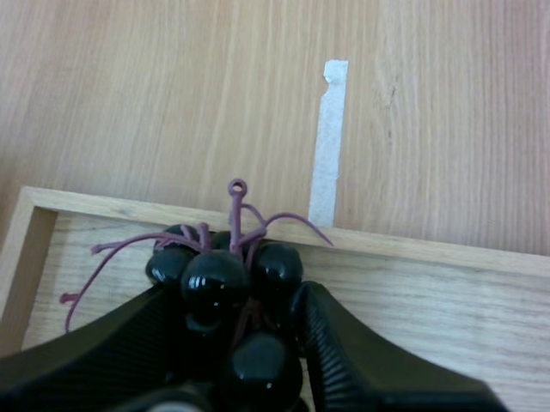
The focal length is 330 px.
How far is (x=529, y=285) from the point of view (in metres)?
0.137

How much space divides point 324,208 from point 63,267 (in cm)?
12.3

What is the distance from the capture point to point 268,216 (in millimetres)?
158

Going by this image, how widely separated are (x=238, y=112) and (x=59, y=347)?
128 millimetres

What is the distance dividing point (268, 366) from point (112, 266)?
0.313ft

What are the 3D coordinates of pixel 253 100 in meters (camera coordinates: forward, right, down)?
(0.169, -0.012, -0.055)

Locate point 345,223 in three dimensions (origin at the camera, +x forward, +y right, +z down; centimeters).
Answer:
(15.5, 3.2, 0.7)

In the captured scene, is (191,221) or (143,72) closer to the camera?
(191,221)

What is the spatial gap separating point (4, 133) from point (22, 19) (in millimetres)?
68

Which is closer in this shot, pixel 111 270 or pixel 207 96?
pixel 111 270

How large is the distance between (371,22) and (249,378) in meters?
0.175

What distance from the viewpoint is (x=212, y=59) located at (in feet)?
0.572

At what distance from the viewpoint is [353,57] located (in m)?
0.170

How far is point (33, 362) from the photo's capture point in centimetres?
6.3

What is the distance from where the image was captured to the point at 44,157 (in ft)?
0.560

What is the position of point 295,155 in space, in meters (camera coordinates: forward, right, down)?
(0.162, 0.009, -0.026)

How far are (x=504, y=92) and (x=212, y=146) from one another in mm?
146

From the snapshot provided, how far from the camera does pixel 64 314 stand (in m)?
0.147

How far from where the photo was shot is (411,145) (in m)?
0.160

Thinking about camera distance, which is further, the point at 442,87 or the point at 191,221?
the point at 442,87

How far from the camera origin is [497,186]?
0.503ft
